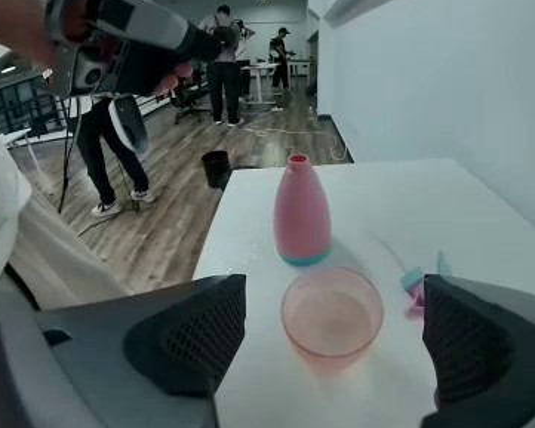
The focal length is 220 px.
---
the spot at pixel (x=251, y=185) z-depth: 50.8 centimeters.
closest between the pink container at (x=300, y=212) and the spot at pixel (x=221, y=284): The spot at pixel (x=221, y=284).
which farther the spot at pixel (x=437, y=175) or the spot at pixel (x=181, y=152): The spot at pixel (x=181, y=152).
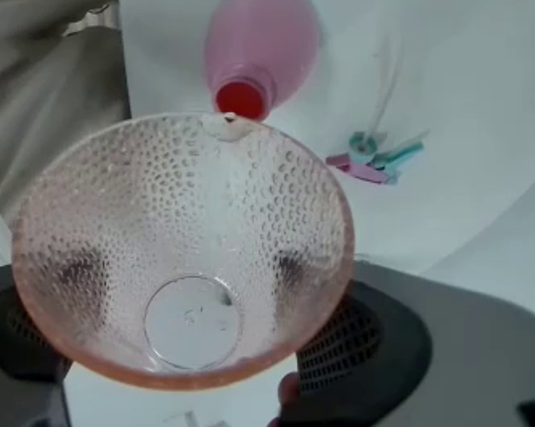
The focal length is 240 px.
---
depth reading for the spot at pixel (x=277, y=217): 10.3 centimeters.
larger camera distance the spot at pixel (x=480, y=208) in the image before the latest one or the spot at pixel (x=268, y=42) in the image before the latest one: The spot at pixel (x=268, y=42) in the image before the latest one.
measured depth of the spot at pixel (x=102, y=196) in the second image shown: 8.1 centimeters.
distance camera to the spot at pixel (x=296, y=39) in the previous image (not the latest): 426.6 centimeters.
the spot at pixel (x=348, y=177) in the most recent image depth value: 34.1 centimeters.
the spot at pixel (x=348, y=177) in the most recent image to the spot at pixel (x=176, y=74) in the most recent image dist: 26.0 centimeters.
